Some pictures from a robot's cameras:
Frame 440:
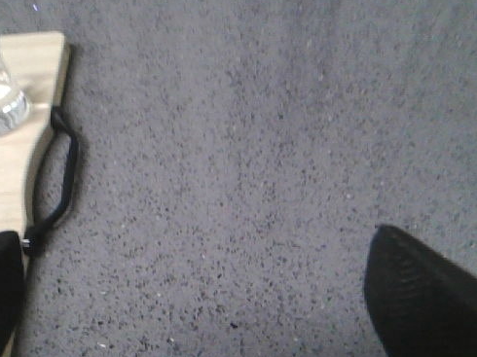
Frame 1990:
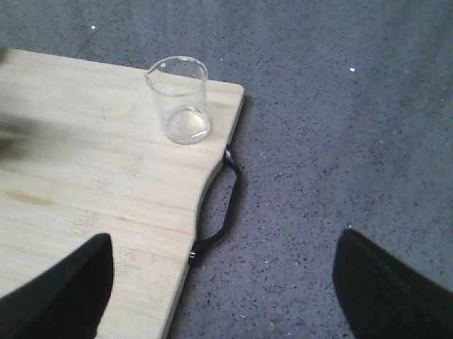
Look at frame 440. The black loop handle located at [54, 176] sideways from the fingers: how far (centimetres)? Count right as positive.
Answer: -9.9
